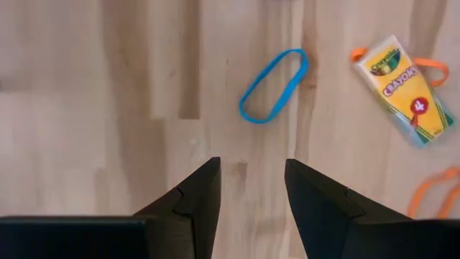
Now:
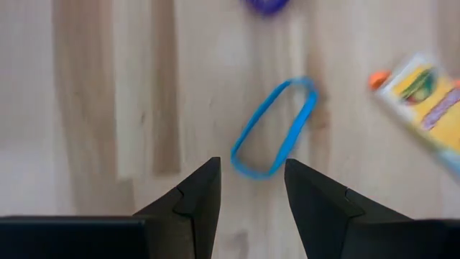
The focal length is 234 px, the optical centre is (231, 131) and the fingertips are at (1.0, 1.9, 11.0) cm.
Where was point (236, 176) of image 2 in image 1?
[241, 121]
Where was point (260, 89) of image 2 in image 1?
[265, 55]
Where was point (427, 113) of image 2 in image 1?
[389, 83]
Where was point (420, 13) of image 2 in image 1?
[399, 2]
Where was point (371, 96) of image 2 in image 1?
[351, 67]
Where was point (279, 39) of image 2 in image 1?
[284, 15]
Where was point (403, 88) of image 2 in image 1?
[374, 63]
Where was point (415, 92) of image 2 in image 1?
[383, 66]
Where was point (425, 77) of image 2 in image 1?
[392, 55]
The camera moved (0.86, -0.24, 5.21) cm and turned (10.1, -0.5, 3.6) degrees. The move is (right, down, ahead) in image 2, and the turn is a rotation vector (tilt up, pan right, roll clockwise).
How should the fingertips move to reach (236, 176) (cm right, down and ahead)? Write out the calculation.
Match in image 1: (241, 121)
Lens distortion: small
Without the rotation = (241, 121) rotated by (-10.1, 0.5, -3.6) degrees = (244, 162)
Shift in y = 162 − 176 = -14 px
Pixels from centre = 162 − 131 = 31 px
Depth = (focal length × move down − pixels from centre × move ahead) ÷ shift = (234 × (-0.24) − 31 × 5.21) ÷ (-14) = (-56.16 − 161.51) ÷ (-14) = -217.67 ÷ (-14) = 15.5 cm
Right of the camera = (x − centre x) × depth ÷ focal length = (236 − 231) × 15.5 ÷ 234 = 0.3 cm
Down from the camera = (y − centre y) × depth ÷ focal length = (176 − 131) × 15.5 ÷ 234 = 3.0 cm
From the fingertips = (right, down, depth) − fingertips = (0.3, 3.0, 15.5) − (1.0, 1.9, 11.0) = (-0.7, 1.1, 4.5) cm
If I closed now, would that point be between the fingertips? no
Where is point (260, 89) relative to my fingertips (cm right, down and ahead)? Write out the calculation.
Match in image 1: (265, 55)
Lens distortion: small
Without the rotation = (265, 55) rotated by (-10.1, 0.5, -3.6) degrees = (262, 97)
Shift in y = 97 − 89 = 8 px, too small to triangulate
Depth ≈ 16.2 cm
Right of the camera = (x − centre x) × depth ÷ focal length = (260 − 231) × 16.2 ÷ 234 = 2.0 cm
Down from the camera = (y − centre y) × depth ÷ focal length = (89 − 131) × 16.2 ÷ 234 = -2.9 cm
From the fingertips = (right, down, depth) − fingertips = (2.0, -2.9, 16.2) − (1.0, 1.9, 11.0) = (1.0, -4.8, 5.2) cm
If I closed now, would that point be between the fingertips? no
